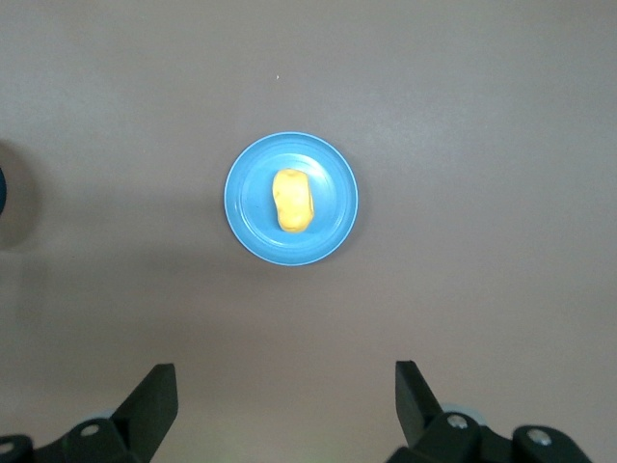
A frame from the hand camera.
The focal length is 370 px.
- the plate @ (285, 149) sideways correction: 2.2 cm left
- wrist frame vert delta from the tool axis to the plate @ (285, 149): 13.6 cm up
